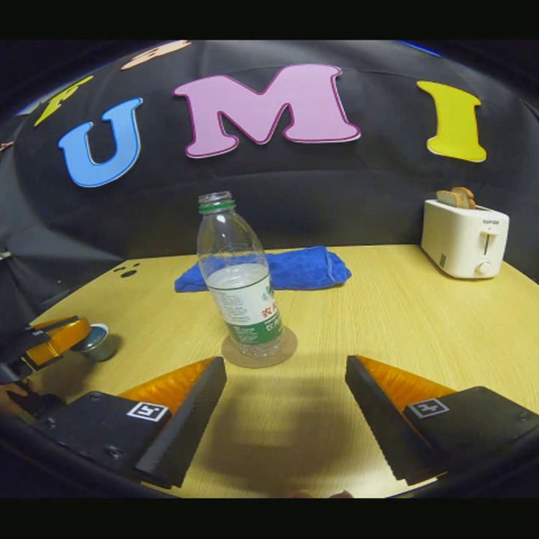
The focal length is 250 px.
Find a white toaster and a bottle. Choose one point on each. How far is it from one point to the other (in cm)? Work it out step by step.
White toaster: pixel (463, 233), depth ≈ 37.4 cm
Bottle: pixel (233, 264), depth ≈ 21.3 cm
Gap in the image plane ≈ 42.4 cm
Depth gap = 37.4 − 21.3 = 16.1 cm
Straight-line distance = √(gap in the image plane² + depth gap²) = √(42.4² + 16.1²) = 45.4 cm
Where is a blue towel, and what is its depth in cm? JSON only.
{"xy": [309, 268], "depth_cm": 50.7}
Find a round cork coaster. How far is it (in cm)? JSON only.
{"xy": [236, 358], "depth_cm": 30.5}
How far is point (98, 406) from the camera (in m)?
0.07
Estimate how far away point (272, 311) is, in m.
0.26
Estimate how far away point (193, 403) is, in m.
0.09
